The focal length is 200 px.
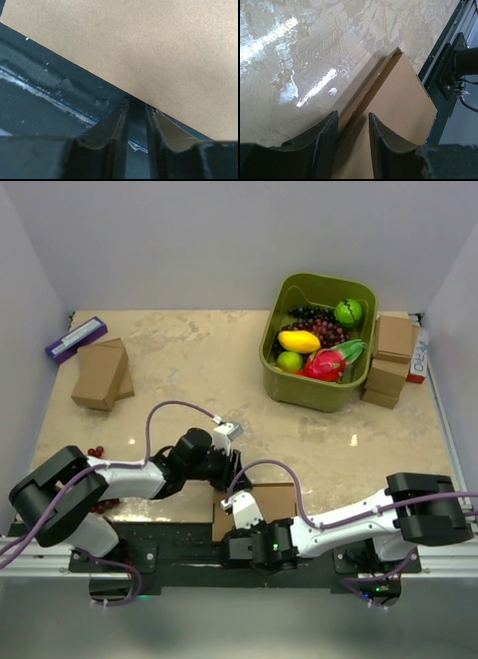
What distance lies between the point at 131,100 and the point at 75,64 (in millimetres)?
48

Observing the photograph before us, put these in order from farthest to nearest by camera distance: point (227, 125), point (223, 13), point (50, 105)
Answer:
1. point (50, 105)
2. point (227, 125)
3. point (223, 13)

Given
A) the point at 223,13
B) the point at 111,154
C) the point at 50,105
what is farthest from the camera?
the point at 50,105

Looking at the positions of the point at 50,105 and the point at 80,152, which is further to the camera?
the point at 50,105

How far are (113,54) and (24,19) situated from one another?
0.193 ft

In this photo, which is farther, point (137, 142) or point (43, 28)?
point (137, 142)

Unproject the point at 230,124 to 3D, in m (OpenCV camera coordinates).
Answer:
(0.080, 0.026, 0.137)

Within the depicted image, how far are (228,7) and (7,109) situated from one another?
0.172 m

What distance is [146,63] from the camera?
0.408 feet

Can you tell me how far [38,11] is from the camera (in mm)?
122

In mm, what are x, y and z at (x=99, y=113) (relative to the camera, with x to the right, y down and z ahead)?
(-15, 19, 157)

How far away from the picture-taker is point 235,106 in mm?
130

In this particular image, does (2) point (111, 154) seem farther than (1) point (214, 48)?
No

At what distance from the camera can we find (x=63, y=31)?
124 millimetres

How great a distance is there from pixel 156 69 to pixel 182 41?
24 mm

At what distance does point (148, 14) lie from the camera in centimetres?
11.2

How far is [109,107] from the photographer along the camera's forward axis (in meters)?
0.154

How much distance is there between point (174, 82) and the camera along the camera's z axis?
4.98 inches

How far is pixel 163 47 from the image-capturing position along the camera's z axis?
0.388ft

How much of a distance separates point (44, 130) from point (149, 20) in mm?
121

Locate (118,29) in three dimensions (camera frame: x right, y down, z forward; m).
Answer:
(0.000, -0.036, 0.118)

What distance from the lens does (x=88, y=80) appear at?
148 mm

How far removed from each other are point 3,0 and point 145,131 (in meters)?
0.135
